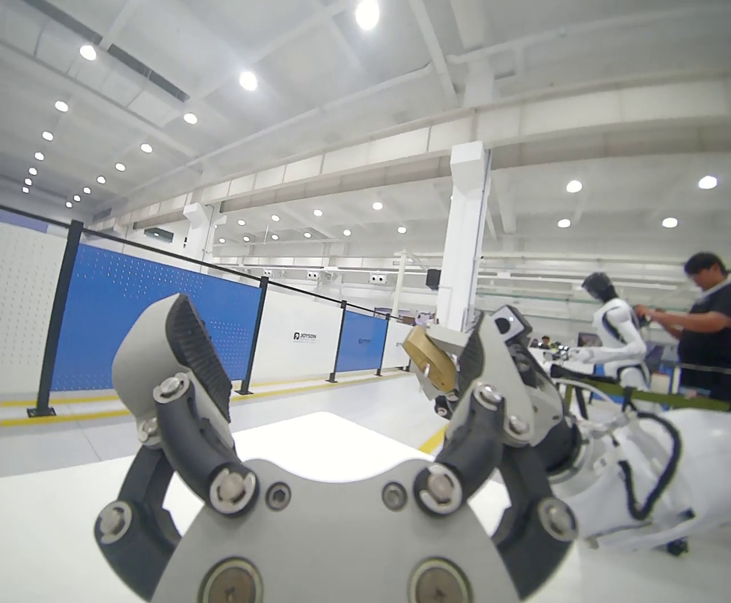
(1) In terms of distance to the camera, which is greater: point [236, 157] or point [103, 315]?
Solution: Point [236, 157]
(2) In terms of distance to the camera, which is greater: point [267, 330] or point [151, 96]?
Solution: Point [151, 96]
(3) In terms of distance to the camera, which is greater: point [185, 230] or point [610, 163]?
Solution: Point [185, 230]
(4) In this picture, how far from the camera is point [361, 293]? Roughly is fine.
Solution: About 817 cm
